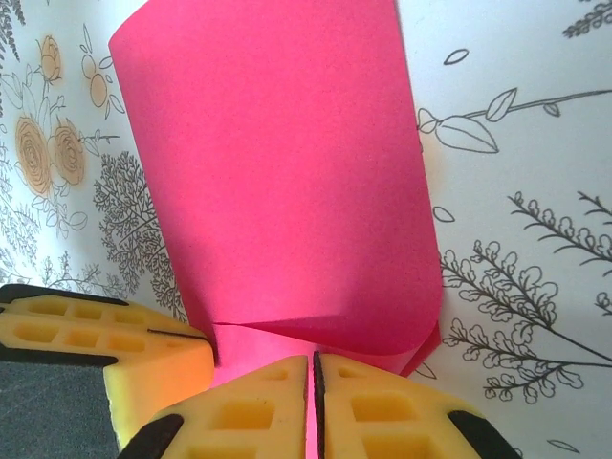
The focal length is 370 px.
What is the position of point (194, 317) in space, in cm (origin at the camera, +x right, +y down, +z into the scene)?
(-4.2, 3.2, 13.6)

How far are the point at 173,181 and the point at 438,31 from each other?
0.091 metres

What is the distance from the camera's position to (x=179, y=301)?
141mm

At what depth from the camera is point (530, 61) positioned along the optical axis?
0.205 ft

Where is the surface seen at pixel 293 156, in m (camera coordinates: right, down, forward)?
(-0.004, -0.018, 0.095)

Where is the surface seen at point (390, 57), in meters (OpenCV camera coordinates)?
(0.017, -0.035, 0.075)

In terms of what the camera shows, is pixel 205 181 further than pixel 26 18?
No

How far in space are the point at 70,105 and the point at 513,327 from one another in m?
0.179

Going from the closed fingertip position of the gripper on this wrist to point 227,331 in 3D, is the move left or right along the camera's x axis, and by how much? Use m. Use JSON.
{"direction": "left", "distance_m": 0.029}

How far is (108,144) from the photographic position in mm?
145

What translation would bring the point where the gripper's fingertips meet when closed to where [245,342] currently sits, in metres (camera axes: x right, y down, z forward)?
(-0.022, 0.002, 0.029)

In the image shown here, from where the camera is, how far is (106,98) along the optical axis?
13.9cm

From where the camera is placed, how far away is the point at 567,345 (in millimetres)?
68

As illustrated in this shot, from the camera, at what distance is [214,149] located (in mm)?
110

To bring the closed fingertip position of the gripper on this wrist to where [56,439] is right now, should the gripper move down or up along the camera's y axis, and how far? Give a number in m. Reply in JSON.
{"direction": "down", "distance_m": 0.017}

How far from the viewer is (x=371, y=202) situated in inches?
3.34

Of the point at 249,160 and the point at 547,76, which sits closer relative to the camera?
the point at 547,76

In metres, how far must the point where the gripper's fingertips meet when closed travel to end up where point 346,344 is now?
0.011

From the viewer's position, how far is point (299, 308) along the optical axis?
4.12 inches

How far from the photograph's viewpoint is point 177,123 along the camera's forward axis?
11.7 centimetres

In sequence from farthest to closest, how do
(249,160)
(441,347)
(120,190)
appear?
1. (120,190)
2. (249,160)
3. (441,347)

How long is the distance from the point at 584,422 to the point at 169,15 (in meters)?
0.140

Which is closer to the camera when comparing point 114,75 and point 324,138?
point 324,138

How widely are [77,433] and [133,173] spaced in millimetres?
86

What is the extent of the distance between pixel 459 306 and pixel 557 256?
0.070 feet

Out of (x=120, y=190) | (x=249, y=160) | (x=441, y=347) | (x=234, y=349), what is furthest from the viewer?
(x=120, y=190)

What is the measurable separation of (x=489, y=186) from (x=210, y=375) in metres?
0.109
